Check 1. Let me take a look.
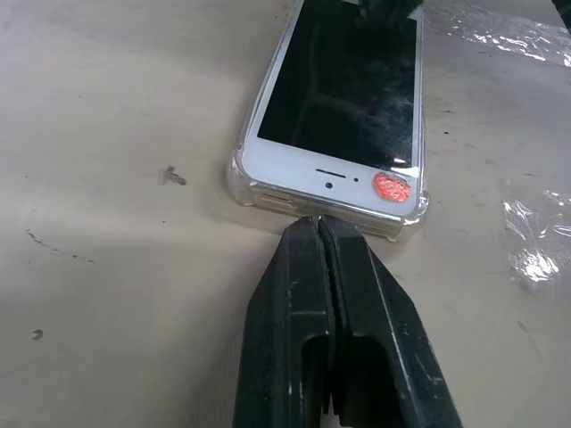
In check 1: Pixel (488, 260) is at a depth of 10 cm.
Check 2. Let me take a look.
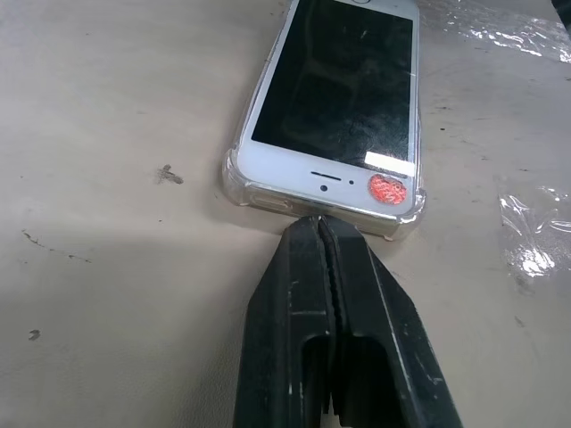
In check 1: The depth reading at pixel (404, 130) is 12 cm.
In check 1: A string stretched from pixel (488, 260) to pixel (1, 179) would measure 14 cm.
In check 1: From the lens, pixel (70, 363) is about 7 cm away.
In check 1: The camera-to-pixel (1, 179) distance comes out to 9 cm.
